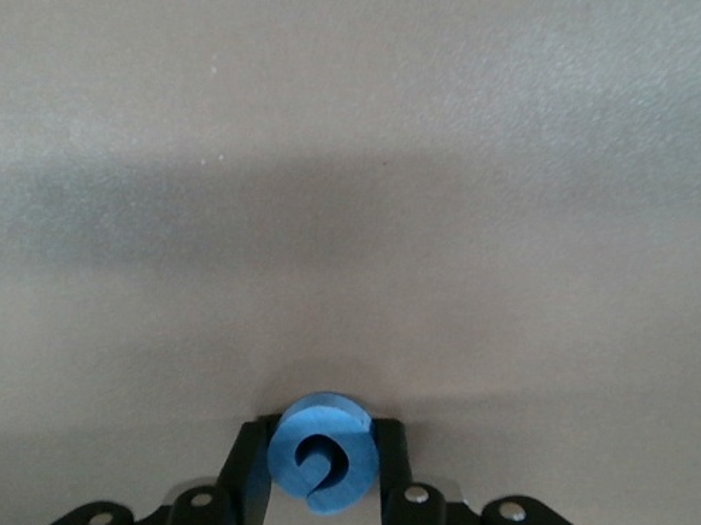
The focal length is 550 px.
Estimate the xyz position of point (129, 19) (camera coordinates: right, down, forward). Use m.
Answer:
(-0.057, -0.063, 0.142)

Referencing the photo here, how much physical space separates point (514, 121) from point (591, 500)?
0.108m

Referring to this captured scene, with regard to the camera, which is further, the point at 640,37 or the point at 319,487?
the point at 319,487

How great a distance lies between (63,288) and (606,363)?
0.153m

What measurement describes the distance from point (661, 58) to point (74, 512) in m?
0.169

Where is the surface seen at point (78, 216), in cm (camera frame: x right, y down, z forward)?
(-7.5, -1.3, 15.2)

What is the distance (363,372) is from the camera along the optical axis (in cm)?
15.4

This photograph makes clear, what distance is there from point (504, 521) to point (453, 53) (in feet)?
0.354

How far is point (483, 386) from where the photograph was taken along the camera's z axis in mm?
152

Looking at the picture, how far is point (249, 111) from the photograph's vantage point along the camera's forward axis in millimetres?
144

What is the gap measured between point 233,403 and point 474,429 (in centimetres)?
6.9

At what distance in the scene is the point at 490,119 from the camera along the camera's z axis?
0.140 m

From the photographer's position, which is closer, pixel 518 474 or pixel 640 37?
pixel 640 37

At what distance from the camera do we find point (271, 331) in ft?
0.505

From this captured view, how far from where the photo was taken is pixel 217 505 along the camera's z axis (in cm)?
11.6

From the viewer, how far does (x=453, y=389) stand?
0.153 metres

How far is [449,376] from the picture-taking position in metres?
0.152

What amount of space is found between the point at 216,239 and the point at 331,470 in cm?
7.3

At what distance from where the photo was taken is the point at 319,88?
14.1cm

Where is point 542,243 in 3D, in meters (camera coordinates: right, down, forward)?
(0.051, -0.005, 0.144)
